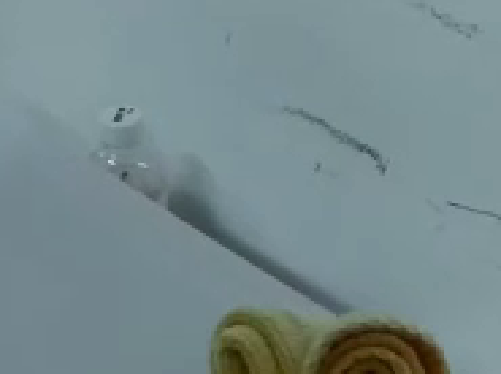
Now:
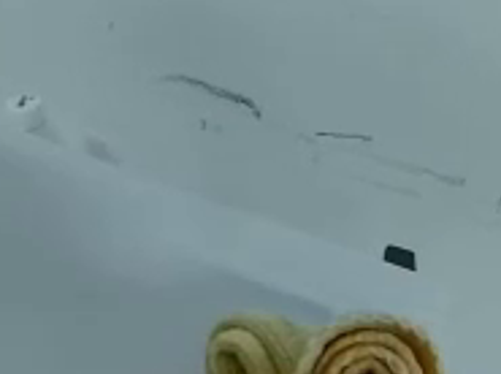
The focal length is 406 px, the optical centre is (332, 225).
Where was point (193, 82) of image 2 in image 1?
[313, 121]
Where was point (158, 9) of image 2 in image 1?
[283, 33]
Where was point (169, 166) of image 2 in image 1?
[272, 202]
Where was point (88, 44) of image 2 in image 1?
[199, 59]
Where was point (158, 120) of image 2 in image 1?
[267, 154]
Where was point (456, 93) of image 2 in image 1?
out of view
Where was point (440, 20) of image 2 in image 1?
out of view
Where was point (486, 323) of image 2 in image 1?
out of view
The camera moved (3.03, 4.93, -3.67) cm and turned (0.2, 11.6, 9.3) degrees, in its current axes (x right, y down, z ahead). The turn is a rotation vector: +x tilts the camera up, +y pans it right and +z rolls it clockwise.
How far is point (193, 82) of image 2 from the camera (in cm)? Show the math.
Match in image 1: (313, 121)
Lens distortion: too large to triangulate
Depth ≈ 30.1 cm
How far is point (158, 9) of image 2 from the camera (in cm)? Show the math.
Match in image 1: (283, 33)
Lens distortion: too large to triangulate
Depth ≈ 27.0 cm
